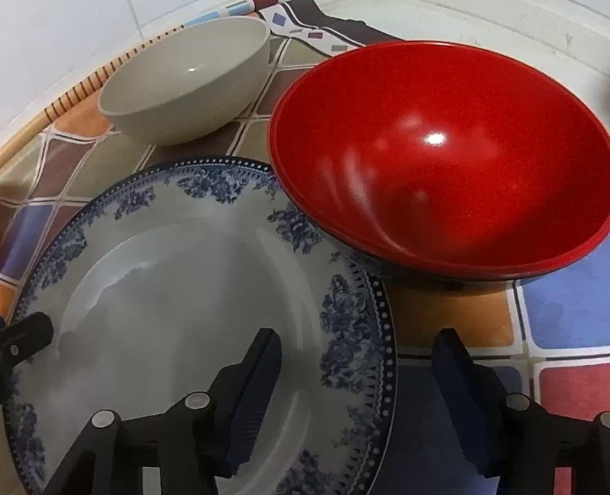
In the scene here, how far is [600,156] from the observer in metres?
0.078

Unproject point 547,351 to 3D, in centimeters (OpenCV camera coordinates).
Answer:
(9.0, 4.1, 10.1)

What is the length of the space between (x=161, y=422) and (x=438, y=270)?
3.05 inches

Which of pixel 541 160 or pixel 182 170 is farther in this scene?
pixel 182 170

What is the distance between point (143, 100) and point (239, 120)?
0.080 metres

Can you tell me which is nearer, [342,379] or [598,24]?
[342,379]

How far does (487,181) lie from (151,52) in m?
0.253

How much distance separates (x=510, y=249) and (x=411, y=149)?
0.060 metres

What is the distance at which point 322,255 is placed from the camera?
0.132 metres

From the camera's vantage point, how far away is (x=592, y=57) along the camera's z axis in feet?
0.658

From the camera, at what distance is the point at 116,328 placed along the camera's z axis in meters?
0.143

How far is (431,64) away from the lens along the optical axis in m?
0.123

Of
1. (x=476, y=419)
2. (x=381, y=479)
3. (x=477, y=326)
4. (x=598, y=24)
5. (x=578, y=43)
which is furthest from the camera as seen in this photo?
(x=578, y=43)

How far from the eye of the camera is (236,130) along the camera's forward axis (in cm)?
20.9

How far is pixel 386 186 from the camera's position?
0.136 meters

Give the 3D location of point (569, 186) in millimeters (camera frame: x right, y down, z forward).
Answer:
(92, -22, 92)

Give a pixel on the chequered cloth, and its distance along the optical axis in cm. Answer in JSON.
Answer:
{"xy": [584, 300], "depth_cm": 10.6}

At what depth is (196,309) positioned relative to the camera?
0.463 feet
